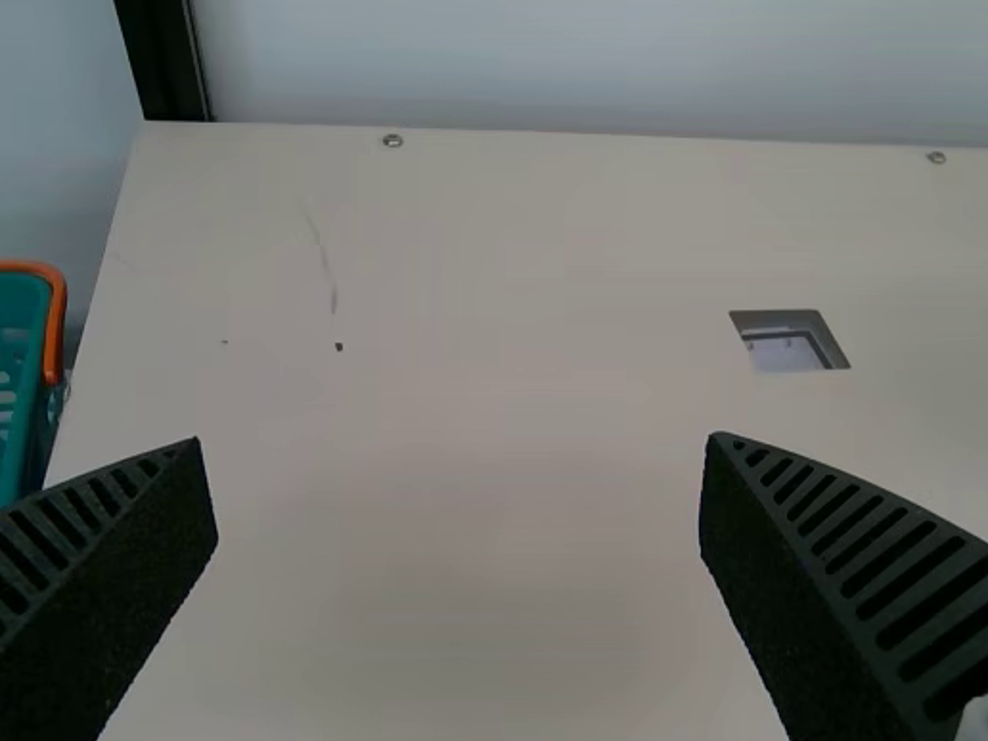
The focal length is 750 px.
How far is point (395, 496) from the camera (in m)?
0.343
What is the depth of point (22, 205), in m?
0.574
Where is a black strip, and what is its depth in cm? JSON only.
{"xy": [161, 33], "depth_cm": 46.3}
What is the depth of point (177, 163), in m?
0.476
